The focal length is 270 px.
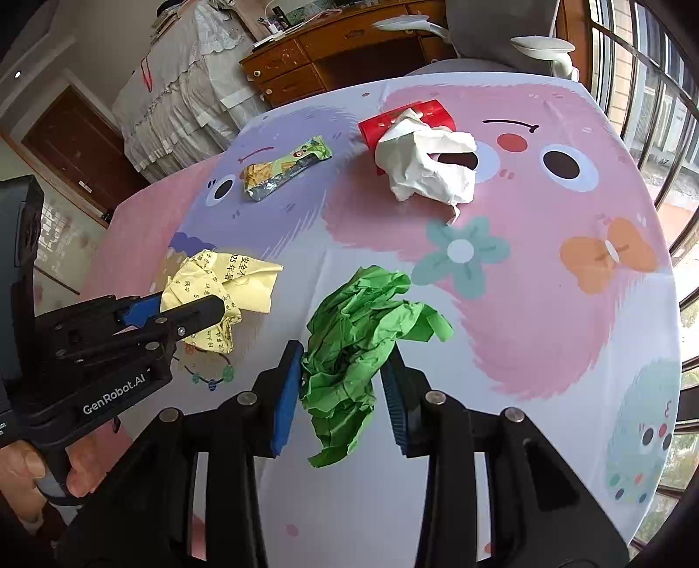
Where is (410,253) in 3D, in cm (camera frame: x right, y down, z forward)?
(5.3, -1.6, 20.3)

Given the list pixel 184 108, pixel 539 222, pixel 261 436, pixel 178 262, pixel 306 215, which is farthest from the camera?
pixel 184 108

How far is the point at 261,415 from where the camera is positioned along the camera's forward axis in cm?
7.1

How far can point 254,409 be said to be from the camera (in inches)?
2.78

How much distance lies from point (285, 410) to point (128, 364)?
0.065 metres

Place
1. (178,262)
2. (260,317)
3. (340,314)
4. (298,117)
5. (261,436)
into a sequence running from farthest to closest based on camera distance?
1. (298,117)
2. (178,262)
3. (260,317)
4. (340,314)
5. (261,436)

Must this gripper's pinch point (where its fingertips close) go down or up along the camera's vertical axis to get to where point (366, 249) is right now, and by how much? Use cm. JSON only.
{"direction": "up", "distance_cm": 5.7}

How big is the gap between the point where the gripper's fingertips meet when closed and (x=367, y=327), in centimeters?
3.2

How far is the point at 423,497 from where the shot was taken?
12.0 cm

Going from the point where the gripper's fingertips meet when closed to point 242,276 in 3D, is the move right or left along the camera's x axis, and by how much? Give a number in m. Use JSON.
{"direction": "left", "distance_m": 0.067}

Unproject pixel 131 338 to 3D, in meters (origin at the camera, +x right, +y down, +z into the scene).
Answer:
(-0.097, 0.030, 0.094)

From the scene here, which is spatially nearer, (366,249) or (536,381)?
(536,381)

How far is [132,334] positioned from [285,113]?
470 millimetres

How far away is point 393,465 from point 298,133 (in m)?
0.422

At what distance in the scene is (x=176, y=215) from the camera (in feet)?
2.510

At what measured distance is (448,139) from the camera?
156 mm

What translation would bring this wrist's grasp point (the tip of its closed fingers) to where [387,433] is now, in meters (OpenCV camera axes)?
(0.029, 0.066, 0.021)

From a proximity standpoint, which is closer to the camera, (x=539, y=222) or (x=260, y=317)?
(x=539, y=222)

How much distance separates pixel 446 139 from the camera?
156 mm

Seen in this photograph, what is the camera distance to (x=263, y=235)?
0.933ft

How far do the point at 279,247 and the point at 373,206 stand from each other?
3.99 inches

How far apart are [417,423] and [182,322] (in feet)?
0.409

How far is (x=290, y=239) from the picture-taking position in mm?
263

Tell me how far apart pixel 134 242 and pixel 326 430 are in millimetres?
1188

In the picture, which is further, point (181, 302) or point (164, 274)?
point (164, 274)

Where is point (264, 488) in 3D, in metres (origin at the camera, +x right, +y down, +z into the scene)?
(-0.062, 0.172, 0.159)

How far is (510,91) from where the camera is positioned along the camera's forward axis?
0.803ft
